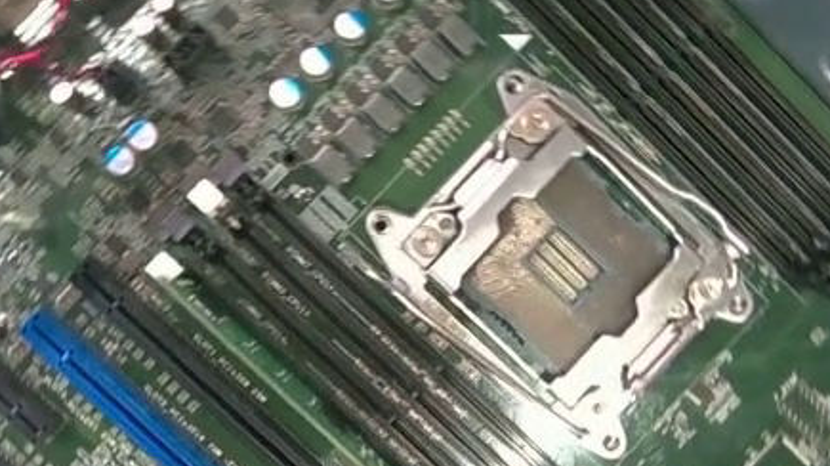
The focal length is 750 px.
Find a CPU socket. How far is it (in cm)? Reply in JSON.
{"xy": [558, 256], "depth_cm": 22.2}
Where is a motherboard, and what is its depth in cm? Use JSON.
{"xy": [401, 174], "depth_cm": 22.1}
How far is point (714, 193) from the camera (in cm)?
22.1
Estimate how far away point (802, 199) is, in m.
0.224
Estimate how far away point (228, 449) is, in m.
0.222
